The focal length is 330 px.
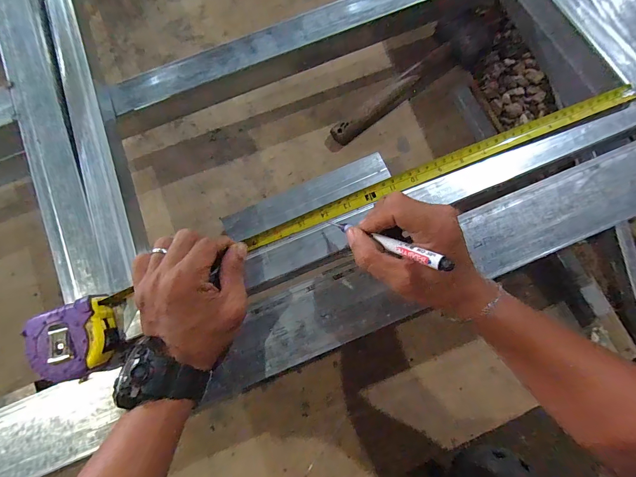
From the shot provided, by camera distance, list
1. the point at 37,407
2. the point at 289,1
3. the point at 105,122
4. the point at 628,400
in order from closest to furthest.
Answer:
1. the point at 628,400
2. the point at 37,407
3. the point at 105,122
4. the point at 289,1

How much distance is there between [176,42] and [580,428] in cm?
80.7

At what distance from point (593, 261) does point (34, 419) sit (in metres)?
0.785

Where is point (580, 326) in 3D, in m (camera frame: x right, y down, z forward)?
(0.405, 0.136, 0.501)

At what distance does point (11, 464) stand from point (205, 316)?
0.252 meters

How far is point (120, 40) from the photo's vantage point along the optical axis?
0.619 meters

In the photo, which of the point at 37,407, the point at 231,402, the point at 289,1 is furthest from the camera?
the point at 289,1

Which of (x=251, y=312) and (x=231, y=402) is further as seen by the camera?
(x=231, y=402)

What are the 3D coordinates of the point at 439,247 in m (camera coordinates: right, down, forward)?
(0.095, 0.007, 0.254)

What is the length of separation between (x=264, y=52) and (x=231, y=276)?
1.058 ft

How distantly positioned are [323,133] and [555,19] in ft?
1.144

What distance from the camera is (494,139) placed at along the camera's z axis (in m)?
0.345

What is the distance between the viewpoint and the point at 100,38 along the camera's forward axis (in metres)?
0.611

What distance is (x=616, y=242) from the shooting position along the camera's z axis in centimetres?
52.7

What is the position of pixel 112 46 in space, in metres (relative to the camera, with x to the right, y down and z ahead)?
(-0.384, -0.359, 0.614)

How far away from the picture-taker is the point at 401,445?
0.493 metres

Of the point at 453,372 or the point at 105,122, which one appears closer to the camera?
the point at 105,122

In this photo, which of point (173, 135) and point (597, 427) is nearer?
point (597, 427)

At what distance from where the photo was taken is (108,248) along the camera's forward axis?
1.139 feet

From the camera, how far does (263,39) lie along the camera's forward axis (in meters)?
0.454

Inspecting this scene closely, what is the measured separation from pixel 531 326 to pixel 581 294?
309 millimetres

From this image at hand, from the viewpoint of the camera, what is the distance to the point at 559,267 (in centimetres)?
51.1

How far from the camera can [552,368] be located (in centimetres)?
27.7
